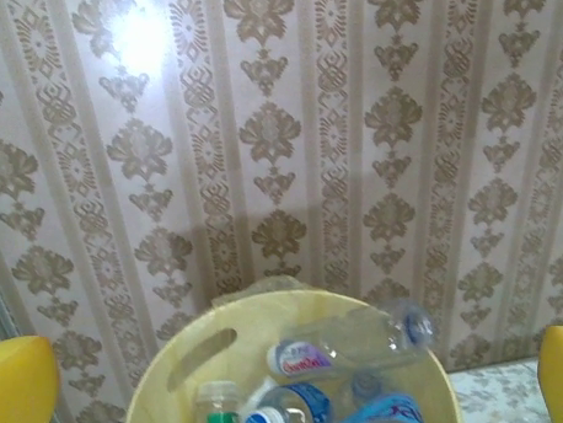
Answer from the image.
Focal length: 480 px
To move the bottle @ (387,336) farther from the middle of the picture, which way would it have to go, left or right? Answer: right
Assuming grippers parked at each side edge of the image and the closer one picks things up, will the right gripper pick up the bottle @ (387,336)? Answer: yes
